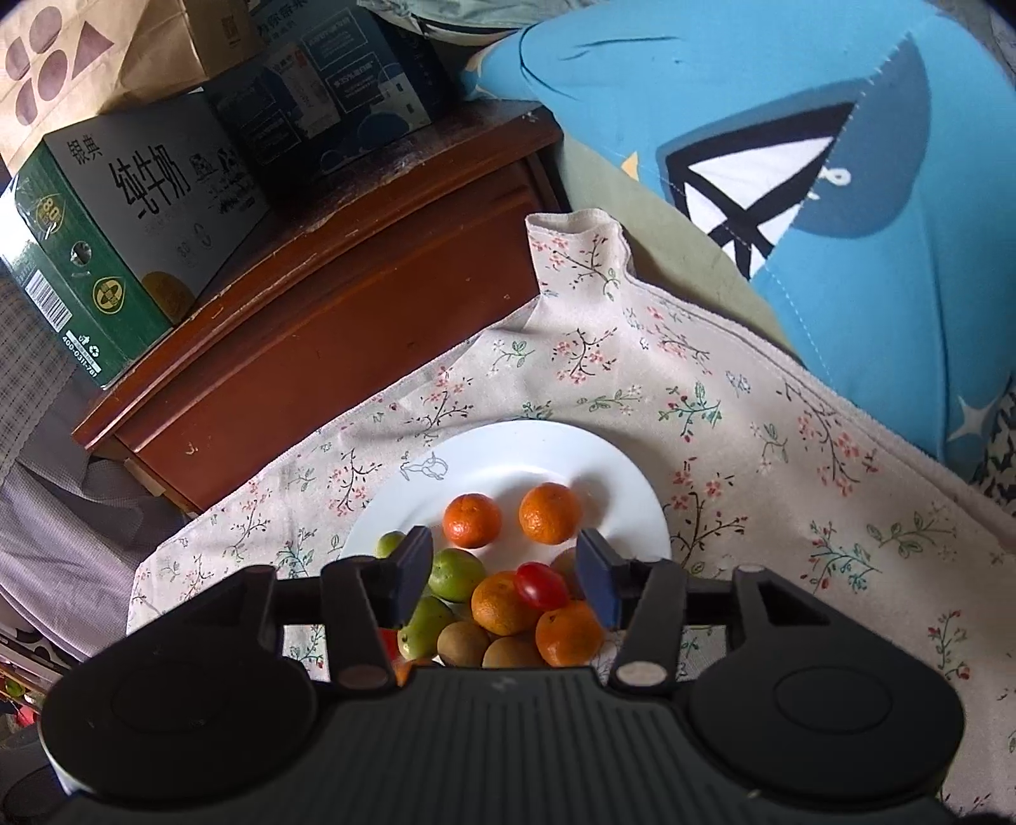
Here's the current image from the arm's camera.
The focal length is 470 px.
Question: distance from camera to the white plate near 502,459? (in cm)
Answer: 30.1

Question: What's your best estimate of how long the red tomato near 541,586 is? (in cm)
Answer: 2.8

